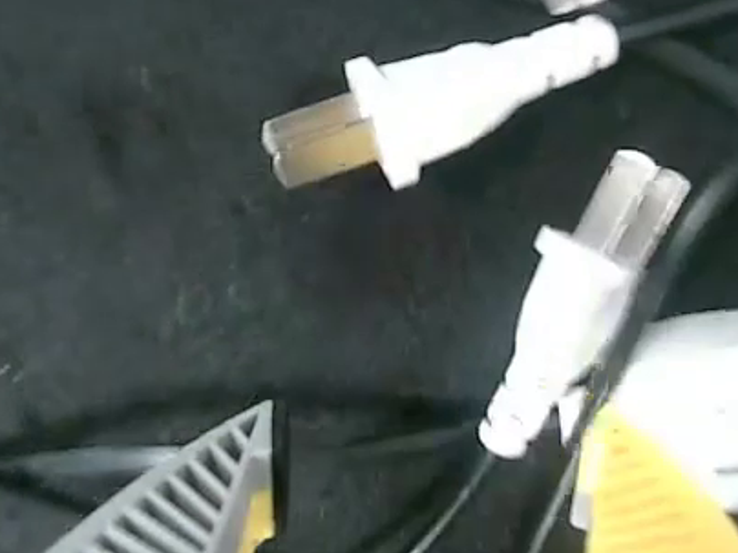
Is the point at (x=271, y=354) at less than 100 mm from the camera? no
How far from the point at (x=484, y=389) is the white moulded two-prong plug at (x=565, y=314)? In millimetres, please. 27 mm
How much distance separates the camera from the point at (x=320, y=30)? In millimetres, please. 135 mm
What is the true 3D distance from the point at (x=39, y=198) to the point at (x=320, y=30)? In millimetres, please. 56 mm
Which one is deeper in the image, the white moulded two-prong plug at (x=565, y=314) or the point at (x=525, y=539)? the point at (x=525, y=539)
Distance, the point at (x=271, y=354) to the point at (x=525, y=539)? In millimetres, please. 62 mm
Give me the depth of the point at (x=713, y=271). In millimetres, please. 148 mm
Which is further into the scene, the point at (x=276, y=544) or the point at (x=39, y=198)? the point at (x=276, y=544)
